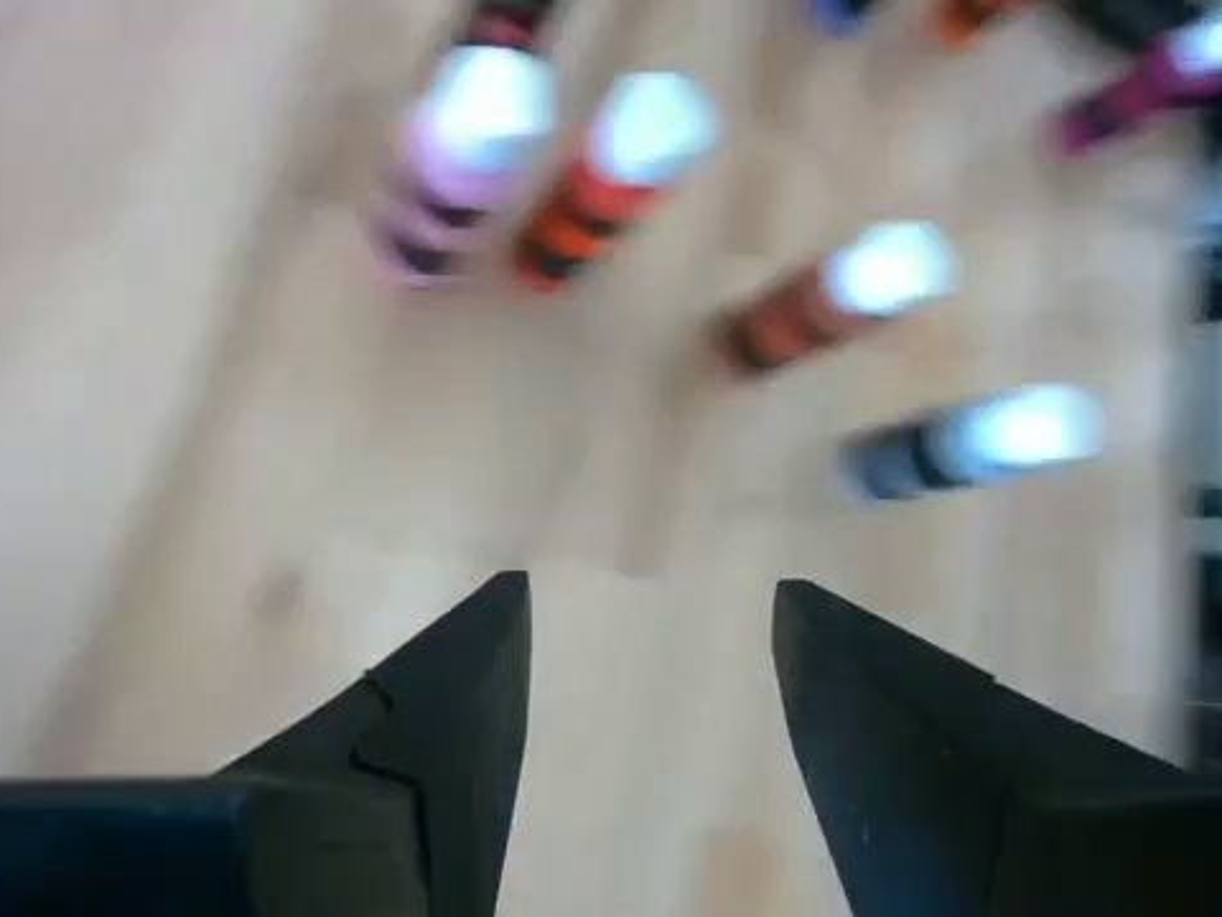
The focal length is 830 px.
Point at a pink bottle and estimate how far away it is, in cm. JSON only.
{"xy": [479, 128], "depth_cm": 21.7}
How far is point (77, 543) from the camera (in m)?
0.242
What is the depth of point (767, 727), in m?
0.328
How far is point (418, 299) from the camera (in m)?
0.302
